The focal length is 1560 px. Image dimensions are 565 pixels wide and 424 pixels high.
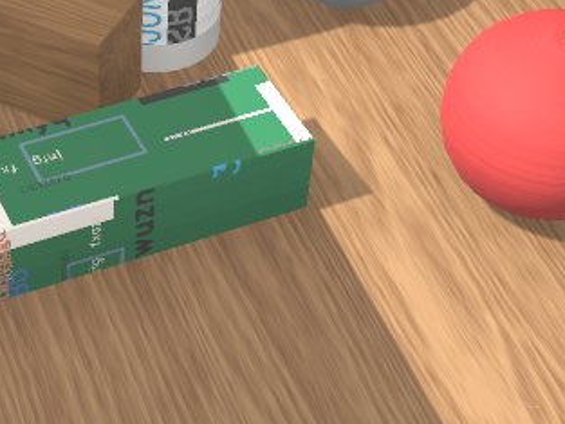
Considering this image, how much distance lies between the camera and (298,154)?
59.8cm

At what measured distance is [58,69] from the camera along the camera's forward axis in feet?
2.048

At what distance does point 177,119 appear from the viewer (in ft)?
1.962

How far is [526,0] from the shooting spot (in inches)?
28.67

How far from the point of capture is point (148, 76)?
2.206ft

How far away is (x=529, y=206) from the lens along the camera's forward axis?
59.7cm

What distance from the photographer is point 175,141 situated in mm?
589

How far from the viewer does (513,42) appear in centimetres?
59.0

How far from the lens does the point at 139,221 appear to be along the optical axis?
581 mm
